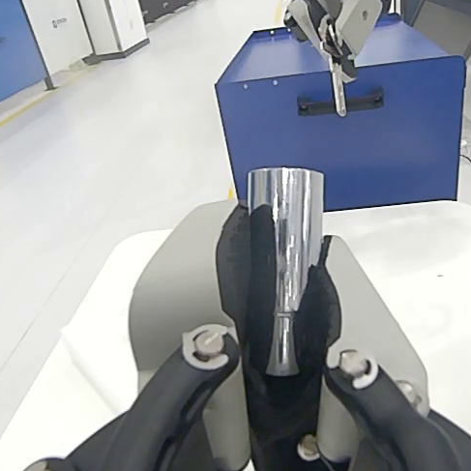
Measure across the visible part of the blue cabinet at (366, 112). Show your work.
Physical size ≈ 40.3 cm
Edge pixels: (222, 126), (463, 103)
Size in pixels = √((463 - 222)² + (126 - 103)²) = 242 px
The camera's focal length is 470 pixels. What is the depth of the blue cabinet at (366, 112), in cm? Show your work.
Depth = focal length × physical size / size in pixels = 470 × 40.3 / 242 = 78.3 cm
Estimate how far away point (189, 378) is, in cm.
8.6
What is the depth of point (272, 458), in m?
0.11
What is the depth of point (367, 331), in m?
0.10
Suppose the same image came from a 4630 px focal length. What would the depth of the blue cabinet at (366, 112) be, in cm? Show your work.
Depth = focal length × physical size / size in pixels = 4630 × 40.3 / 242 = 771.0 cm
